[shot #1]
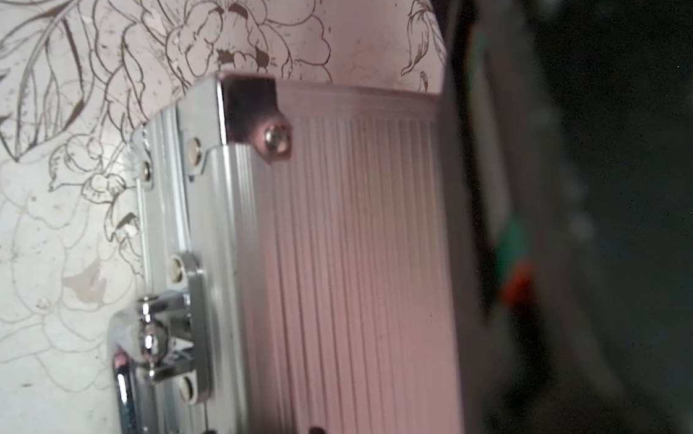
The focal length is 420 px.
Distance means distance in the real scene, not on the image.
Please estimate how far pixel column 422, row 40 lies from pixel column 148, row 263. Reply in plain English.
About 19.2 cm apart.
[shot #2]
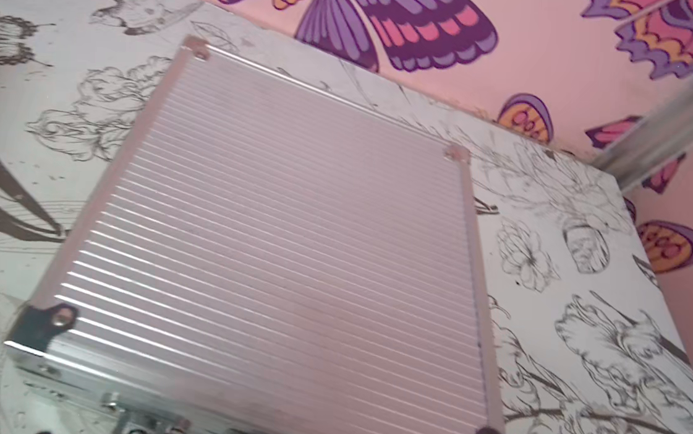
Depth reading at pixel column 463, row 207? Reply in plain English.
It's 27.9 cm away.
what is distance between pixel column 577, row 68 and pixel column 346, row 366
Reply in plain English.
~42.9 cm
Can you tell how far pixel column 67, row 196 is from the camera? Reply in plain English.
It's about 22.8 cm away.
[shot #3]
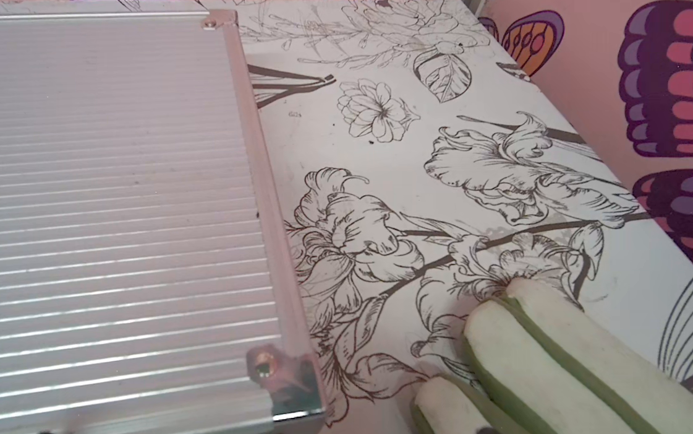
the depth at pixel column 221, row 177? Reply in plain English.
I'd say 15.2 cm.
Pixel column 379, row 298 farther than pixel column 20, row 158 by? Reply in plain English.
About 7.6 cm further away.
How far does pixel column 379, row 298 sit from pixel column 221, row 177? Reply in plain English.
Just about 10.0 cm.
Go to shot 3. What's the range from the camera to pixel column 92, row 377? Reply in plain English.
It's about 9.9 cm away.
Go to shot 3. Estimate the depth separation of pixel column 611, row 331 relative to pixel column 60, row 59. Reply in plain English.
Roughly 5.7 cm farther from the camera.
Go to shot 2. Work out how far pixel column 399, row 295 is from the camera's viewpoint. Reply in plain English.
21.8 cm.
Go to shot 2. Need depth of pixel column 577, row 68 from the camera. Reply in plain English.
The camera is 48.5 cm from pixel column 577, row 68.
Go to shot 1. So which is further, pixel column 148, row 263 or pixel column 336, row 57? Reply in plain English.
The more distant is pixel column 336, row 57.
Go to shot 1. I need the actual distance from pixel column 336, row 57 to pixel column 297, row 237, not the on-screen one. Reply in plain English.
Straight line: 12.8 cm.
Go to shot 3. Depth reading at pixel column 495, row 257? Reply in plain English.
24.5 cm.
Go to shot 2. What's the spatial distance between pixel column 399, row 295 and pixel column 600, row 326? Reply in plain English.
Approximately 23.3 cm.
